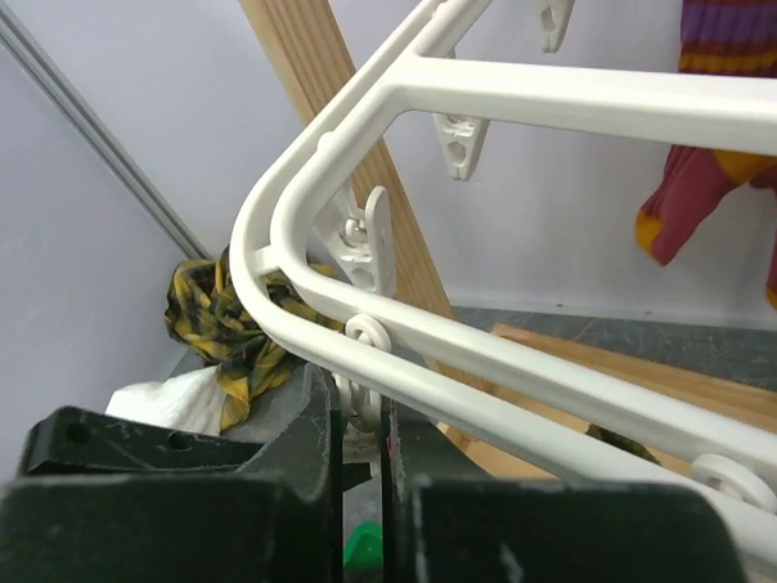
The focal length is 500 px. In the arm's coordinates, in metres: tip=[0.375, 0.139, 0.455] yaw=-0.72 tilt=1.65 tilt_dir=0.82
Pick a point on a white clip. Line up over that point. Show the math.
White clip: pixel (367, 402)
Spot straight below the gripper: (367, 380)
Gap right in the picture: about 0.008 m
Gap up in the picture: about -0.024 m
Picture right, in the arm's axes = (cos(yaw), sin(yaw)) = (cos(-0.72), sin(-0.72)) = (0.752, -0.659)
Picture up, in the arm's axes = (-sin(yaw), cos(yaw)) = (0.659, 0.752)
Move = gap right * picture right + gap up * picture up = 0.008 * (0.752, -0.659) + (-0.024) * (0.659, 0.752) = (-0.010, -0.023) m
New position = tip + move = (0.375, 0.139) + (-0.010, -0.023) = (0.365, 0.116) m
Length of the move = sqrt((-0.010)^2 + (-0.023)^2) = 0.025 m
Lined up already (within 0.02 m)? 0.025 >= 0.02, so no
